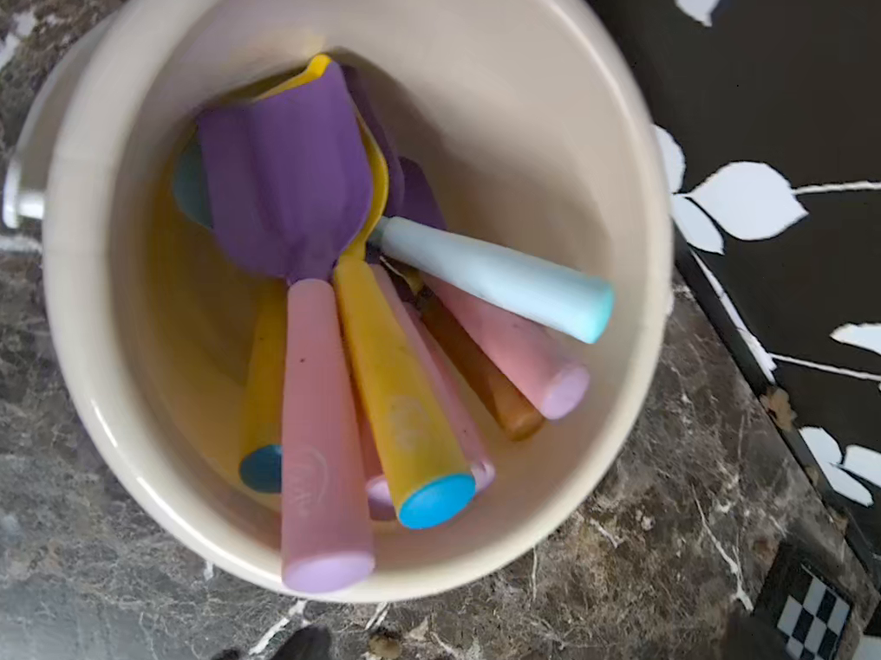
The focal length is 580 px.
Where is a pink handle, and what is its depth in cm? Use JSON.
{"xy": [323, 478], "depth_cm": 17.2}
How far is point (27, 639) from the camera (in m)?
0.293
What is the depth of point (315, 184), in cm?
24.9
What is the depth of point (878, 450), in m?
0.606
